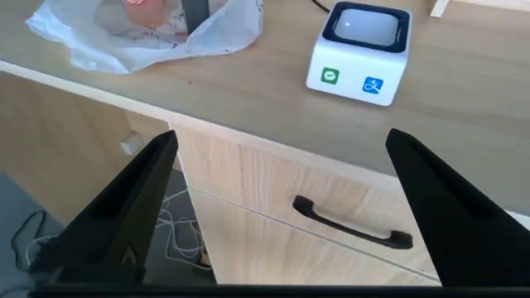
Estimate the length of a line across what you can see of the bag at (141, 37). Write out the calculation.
True span ≈ 25.7 cm
Edges: (41, 37), (257, 37)
Span in the image = 257 − 41 = 216 px
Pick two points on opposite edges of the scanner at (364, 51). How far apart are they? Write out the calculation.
True span ≈ 9.1 cm
Edges: (317, 40), (407, 61)
Span in the image = √((407 − 317)² + (61 − 40)²) = 92 px
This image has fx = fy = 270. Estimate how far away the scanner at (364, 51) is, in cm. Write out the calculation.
Distance = focal length × true span / span in the image = 270 × 9.1 / 92 = 26.7 cm
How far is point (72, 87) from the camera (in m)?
0.324
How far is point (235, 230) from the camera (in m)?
0.467
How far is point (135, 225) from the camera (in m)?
0.080
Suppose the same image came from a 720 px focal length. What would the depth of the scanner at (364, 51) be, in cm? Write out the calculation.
Distance = focal length × true span / span in the image = 720 × 9.1 / 92 = 71.2 cm
